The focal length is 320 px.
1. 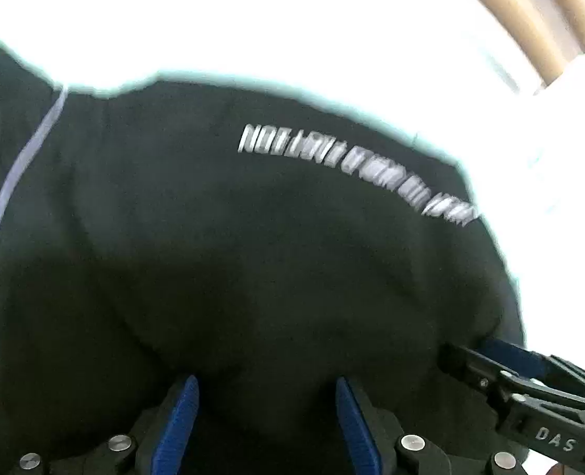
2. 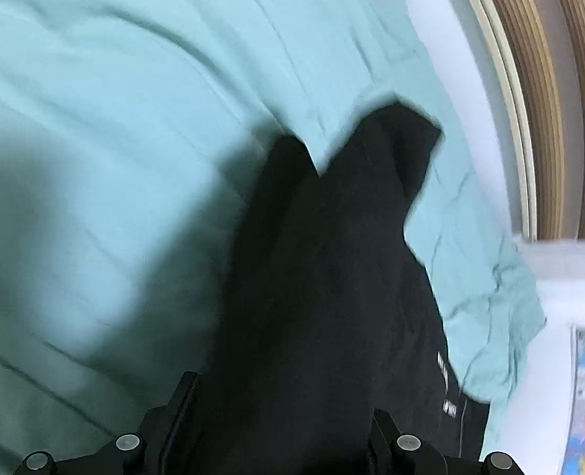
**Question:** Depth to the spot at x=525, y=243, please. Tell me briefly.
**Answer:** That's 39.8 inches.

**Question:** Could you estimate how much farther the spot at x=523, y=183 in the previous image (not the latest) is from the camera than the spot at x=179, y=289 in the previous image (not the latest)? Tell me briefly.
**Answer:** The gap is 16.1 inches.

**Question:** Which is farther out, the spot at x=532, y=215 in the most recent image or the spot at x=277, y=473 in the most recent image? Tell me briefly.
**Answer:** That's the spot at x=532, y=215 in the most recent image.

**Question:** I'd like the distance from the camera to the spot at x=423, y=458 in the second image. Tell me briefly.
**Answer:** I'd estimate 2.4 inches.

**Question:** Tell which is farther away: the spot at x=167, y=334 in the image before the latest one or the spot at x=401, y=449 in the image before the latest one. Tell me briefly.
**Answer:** That would be the spot at x=167, y=334 in the image before the latest one.

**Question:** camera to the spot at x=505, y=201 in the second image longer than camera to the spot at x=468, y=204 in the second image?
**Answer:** Yes

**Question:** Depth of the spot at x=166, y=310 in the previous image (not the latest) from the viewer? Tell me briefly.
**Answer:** It's about 4.9 inches away.

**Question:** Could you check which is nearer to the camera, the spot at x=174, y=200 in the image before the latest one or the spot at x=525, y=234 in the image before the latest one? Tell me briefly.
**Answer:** I'd say the spot at x=174, y=200 in the image before the latest one.

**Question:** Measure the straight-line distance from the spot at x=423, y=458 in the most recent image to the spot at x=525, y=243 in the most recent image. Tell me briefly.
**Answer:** They're about 50.7 inches apart.

